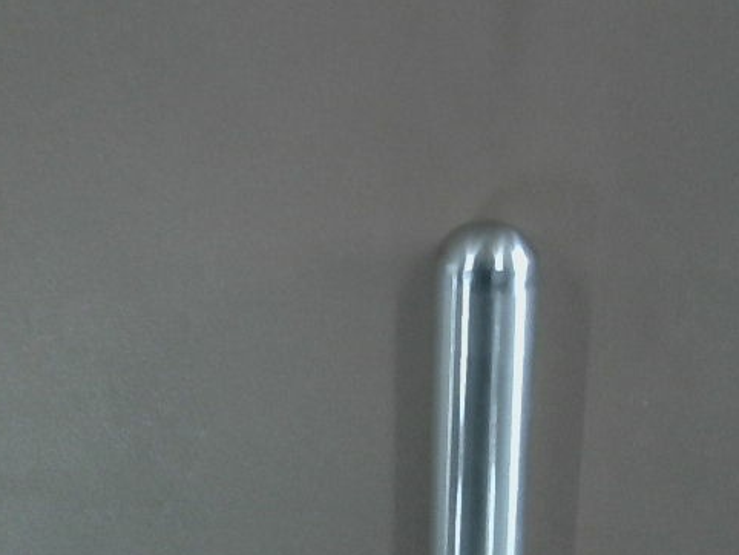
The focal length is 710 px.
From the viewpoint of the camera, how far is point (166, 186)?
224 millimetres

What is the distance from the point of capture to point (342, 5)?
7.94 inches

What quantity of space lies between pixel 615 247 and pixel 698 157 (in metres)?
0.034

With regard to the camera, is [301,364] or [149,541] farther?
[149,541]

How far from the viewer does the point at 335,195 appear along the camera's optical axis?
0.216 meters

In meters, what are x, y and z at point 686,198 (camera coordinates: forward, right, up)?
(0.200, 0.090, 0.023)

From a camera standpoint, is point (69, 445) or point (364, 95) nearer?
point (364, 95)

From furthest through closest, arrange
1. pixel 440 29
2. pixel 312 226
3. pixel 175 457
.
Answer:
1. pixel 175 457
2. pixel 312 226
3. pixel 440 29

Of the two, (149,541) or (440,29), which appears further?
(149,541)

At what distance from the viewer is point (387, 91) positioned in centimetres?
20.6

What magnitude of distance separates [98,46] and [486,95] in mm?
116

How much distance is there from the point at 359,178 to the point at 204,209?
5.0cm

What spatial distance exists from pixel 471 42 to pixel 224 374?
0.130 m

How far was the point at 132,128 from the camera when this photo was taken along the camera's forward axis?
0.221m

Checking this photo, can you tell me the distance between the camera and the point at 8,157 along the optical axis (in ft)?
0.755

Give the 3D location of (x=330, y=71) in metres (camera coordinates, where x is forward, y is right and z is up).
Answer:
(0.207, -0.011, 0.060)

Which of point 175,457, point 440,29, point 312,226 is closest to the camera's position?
point 440,29

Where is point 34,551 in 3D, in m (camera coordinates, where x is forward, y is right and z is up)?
(0.266, -0.123, -0.101)

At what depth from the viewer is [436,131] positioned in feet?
0.678

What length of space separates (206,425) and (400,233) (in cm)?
9.4

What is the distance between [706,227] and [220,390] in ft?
0.523

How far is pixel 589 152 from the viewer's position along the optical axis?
20.1 cm

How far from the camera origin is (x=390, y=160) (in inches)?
8.30
